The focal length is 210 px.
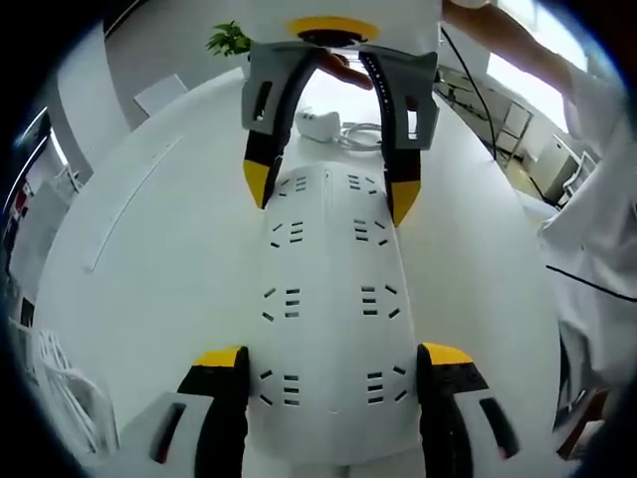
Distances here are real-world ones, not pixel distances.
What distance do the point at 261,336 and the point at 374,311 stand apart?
60 millimetres

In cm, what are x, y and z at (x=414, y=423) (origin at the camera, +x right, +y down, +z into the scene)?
(4.5, 9.0, 7.6)

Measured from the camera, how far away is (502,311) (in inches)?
4.89

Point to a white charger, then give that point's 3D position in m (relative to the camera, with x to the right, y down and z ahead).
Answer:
(318, 124), at (-0.012, -0.150, 0.215)

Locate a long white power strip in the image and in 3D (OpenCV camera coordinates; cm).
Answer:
[329, 289], at (0.0, 1.9, 10.7)

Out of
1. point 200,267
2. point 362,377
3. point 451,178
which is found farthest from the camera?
point 451,178

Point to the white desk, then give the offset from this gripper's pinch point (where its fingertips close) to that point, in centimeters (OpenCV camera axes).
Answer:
(159, 259), offset (-16.0, -4.4, 2.9)

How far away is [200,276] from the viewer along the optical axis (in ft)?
0.48

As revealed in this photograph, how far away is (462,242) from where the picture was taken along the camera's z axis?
6.24 inches

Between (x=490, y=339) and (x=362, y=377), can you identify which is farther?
(x=490, y=339)

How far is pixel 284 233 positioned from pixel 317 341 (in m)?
0.07

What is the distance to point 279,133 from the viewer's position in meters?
0.12

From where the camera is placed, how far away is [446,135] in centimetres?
26.5

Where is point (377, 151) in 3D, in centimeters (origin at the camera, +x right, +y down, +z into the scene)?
(5.8, -11.9, 22.5)

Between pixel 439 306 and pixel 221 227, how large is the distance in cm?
18.9

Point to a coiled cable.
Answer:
(362, 134)

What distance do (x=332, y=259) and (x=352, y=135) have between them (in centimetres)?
20.6

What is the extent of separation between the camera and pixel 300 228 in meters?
0.13

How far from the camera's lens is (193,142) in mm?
270

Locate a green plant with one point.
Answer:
(229, 40)

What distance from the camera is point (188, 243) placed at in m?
0.16
